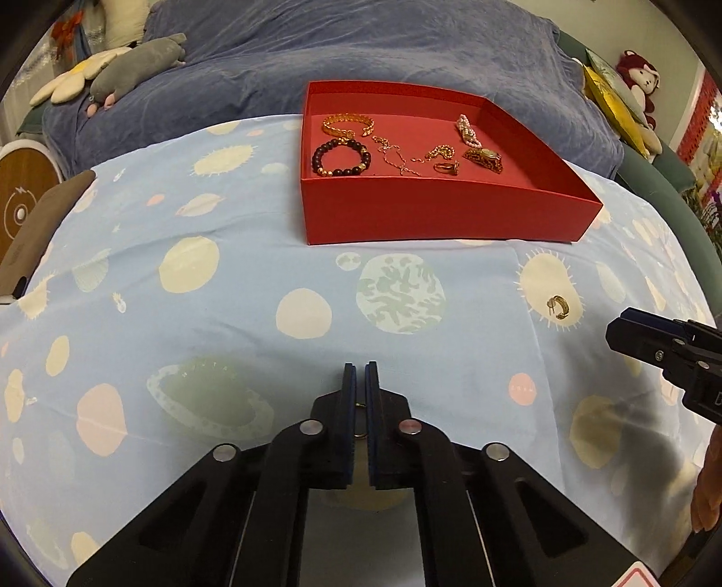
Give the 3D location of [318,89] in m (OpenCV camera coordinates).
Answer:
(-0.053, -0.258, 0.261)

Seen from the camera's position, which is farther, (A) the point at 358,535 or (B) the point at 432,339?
(B) the point at 432,339

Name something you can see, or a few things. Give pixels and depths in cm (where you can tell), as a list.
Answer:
- dark bead bracelet (341, 158)
- brown case (41, 226)
- small gold hoop earring (361, 420)
- blue blanket (361, 59)
- cloth (226, 316): 14.0 cm
- gold bangle (348, 124)

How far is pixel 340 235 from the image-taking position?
16.8 centimetres

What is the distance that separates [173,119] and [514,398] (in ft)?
3.021

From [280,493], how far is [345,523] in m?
0.066

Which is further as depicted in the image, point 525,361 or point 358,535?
point 525,361

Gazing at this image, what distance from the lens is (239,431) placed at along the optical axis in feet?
0.361

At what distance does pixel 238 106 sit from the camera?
55.0 centimetres

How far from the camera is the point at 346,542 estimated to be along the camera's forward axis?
0.287 feet

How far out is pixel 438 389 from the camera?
13.1 cm

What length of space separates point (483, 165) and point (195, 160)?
30.4cm

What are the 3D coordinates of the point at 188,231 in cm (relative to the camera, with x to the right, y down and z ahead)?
(-12.7, -5.2, 17.0)

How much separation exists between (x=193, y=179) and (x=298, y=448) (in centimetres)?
25.1

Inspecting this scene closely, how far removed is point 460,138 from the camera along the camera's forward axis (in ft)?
0.936

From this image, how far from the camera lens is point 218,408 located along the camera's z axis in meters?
0.114

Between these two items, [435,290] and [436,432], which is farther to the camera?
[435,290]

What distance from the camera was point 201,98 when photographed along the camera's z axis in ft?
1.654
